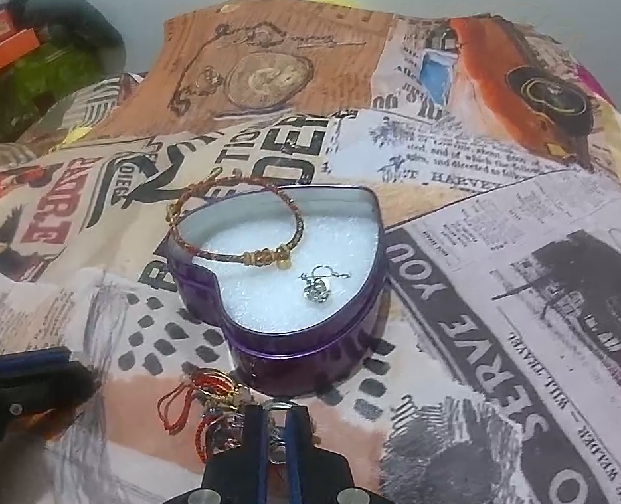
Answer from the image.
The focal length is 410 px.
(1) Between pixel (432, 361) and the purple heart-shaped tin at (313, 344), what's the distance?
Solution: Approximately 5.2 centimeters
(2) Between pixel (145, 353) and pixel (402, 288), what's the distance?
Solution: Approximately 12.0 centimeters
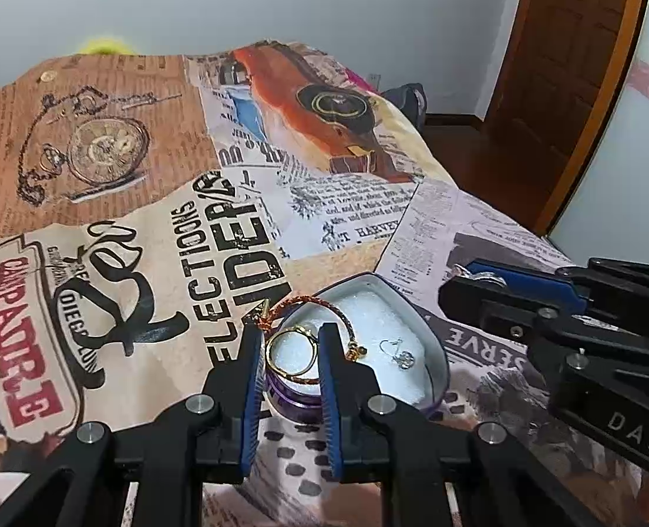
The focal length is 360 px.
(3) Between the printed patchwork bedspread at (117, 279) and the purple heart-shaped tin at (434, 366), what's the distance?
Solution: Approximately 24.3 centimeters
(4) Between pixel (197, 419) and pixel (425, 154), what's the distance?
Solution: Approximately 66.9 centimeters
